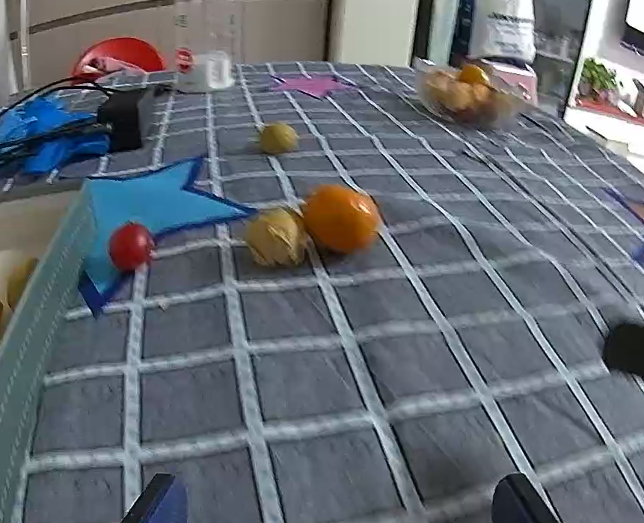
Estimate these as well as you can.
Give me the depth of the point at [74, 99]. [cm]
49.1cm.
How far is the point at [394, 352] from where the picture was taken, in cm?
16.9cm.
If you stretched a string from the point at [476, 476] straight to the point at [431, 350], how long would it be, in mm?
55mm.
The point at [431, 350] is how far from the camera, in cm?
17.1cm.
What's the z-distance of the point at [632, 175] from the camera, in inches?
14.9in.
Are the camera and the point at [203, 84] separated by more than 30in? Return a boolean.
False
